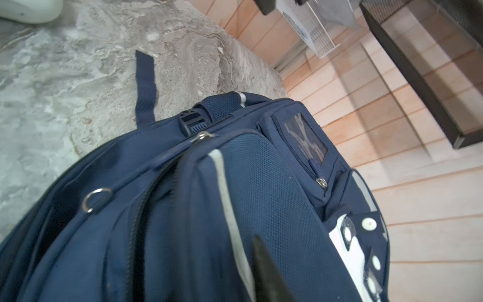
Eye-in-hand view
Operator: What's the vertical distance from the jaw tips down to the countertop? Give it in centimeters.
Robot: Roughly 11.1 cm.
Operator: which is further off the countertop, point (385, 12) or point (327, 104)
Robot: Point (385, 12).
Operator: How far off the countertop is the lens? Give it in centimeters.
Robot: Roughly 19.4 cm.
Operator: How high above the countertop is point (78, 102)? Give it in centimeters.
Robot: Roughly 0.0 cm.
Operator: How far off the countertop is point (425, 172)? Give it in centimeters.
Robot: Roughly 20.1 cm.
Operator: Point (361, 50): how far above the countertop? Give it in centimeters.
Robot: Roughly 22.5 cm.
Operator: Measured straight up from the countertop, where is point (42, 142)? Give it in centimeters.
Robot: Roughly 0.0 cm.
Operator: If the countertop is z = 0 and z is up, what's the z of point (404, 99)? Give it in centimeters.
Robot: Roughly 24.0 cm.
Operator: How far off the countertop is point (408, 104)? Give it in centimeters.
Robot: Roughly 24.0 cm.
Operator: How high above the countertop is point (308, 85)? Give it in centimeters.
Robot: Roughly 6.2 cm.
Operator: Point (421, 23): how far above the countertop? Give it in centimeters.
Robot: Roughly 33.5 cm.
